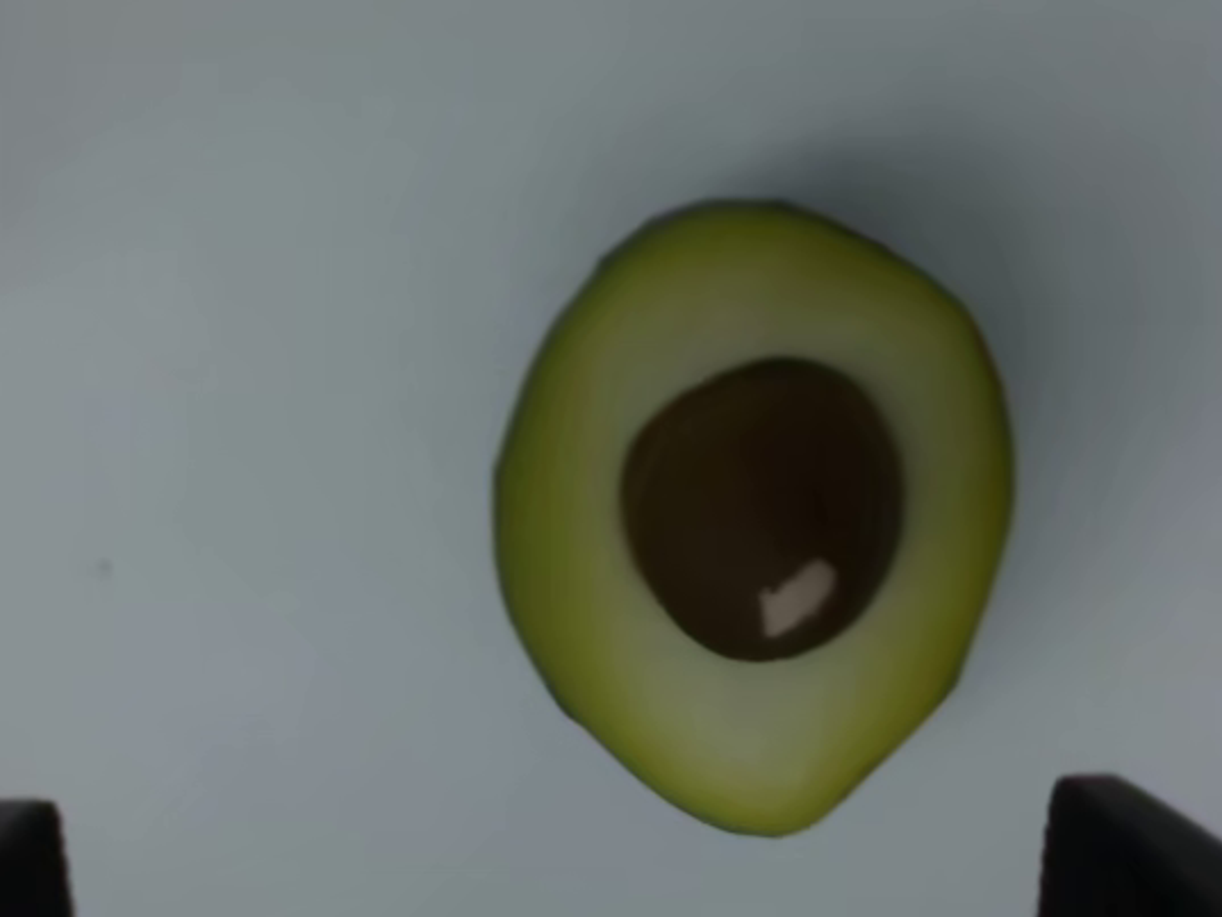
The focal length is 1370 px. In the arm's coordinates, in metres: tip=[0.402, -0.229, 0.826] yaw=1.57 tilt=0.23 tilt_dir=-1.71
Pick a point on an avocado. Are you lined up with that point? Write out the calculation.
Avocado: pixel (754, 481)
Where the gripper would land: (646, 583)
Offset right in the image ≈ 0.013 m
Offset up in the image ≈ 0.014 m
Image right, in the arm's axes = (cos(yaw), sin(yaw)) = (cos(1.57), sin(1.57)) = (0.001, 1.000)
Image up, in the arm's axes = (-sin(yaw), cos(yaw)) = (-1.000, 0.001)
Move = offset right × image right + offset up × image up = 0.013 × (0.001, 1.000) + 0.014 × (-1.000, 0.001) = (-0.014, 0.013) m
Goal = tip + move = (0.402, -0.229) + (-0.014, 0.013) = (0.388, -0.216) m
Length of the move = √((-0.014)² + 0.013²) = 0.019 m
Lined up (within 0.02 m)? 0.019 < 0.02, so yes
